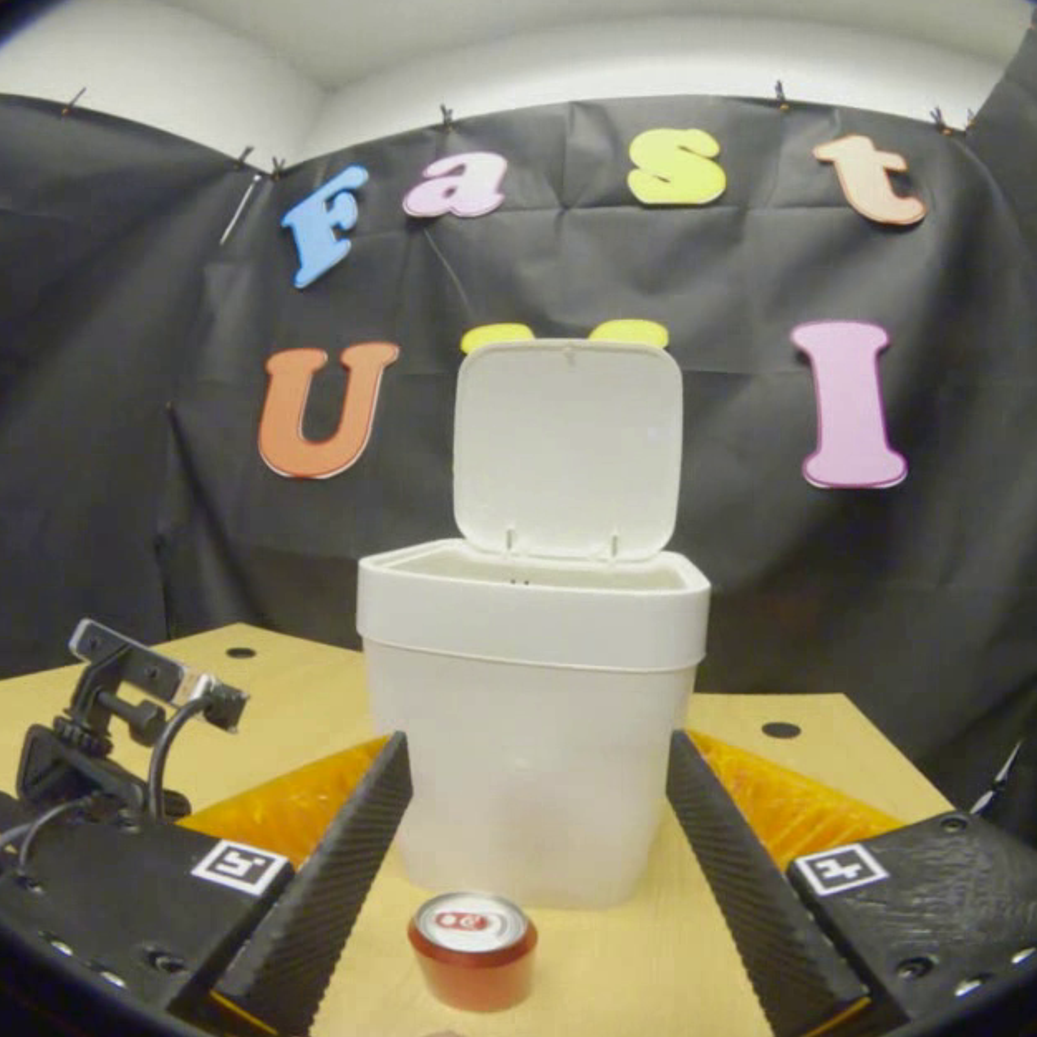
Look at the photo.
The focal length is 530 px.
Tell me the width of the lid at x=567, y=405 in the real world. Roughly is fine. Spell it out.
Nineteen centimetres
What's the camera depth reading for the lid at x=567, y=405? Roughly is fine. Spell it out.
Forty-three centimetres
